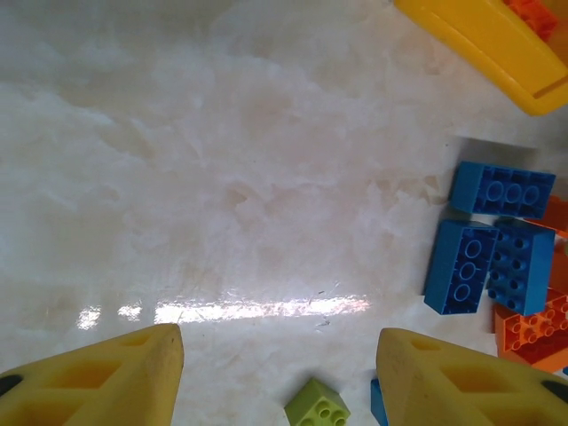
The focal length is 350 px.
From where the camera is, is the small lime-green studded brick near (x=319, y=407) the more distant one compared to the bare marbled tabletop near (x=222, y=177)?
yes

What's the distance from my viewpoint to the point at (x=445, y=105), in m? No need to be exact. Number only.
0.22

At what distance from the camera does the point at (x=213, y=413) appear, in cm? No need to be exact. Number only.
24

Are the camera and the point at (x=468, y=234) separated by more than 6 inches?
yes

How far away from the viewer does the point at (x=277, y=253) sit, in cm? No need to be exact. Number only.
22

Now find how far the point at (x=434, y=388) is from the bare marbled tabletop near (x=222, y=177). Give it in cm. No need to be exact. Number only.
16

